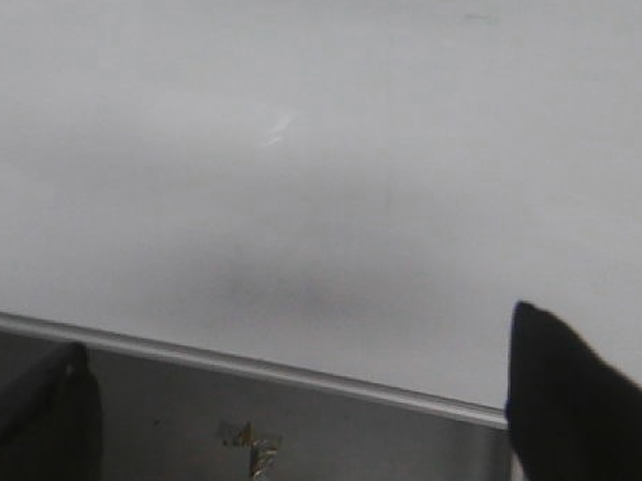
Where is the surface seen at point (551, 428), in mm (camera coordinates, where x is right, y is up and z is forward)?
(33, -27, 102)

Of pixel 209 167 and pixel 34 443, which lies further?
pixel 209 167

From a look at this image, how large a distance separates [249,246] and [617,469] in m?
0.289

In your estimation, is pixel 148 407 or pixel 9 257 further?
pixel 148 407

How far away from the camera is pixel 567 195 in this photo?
313mm

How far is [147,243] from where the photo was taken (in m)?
0.372

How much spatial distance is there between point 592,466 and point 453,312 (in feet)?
0.937

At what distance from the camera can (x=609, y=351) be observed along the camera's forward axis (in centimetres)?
37.6

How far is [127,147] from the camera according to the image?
0.329 m

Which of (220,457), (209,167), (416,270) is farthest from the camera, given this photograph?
(220,457)

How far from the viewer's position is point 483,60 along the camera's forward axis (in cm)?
27.5

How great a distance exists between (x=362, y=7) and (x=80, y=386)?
8.08 inches

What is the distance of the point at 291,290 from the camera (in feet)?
1.252

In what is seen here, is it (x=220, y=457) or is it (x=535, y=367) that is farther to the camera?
(x=220, y=457)

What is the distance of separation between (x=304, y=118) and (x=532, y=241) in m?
0.124

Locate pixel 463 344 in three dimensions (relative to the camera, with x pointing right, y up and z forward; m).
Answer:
(0.079, -0.057, 0.389)

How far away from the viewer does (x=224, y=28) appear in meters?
0.280

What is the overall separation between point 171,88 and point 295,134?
0.195 ft

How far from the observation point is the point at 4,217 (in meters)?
0.374

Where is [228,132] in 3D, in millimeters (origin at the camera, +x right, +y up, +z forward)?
(-43, 50, 315)

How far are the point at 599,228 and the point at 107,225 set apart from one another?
24.6 centimetres

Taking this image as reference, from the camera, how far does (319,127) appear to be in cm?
30.7

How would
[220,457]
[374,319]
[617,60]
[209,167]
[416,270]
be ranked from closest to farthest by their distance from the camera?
[617,60]
[209,167]
[416,270]
[374,319]
[220,457]
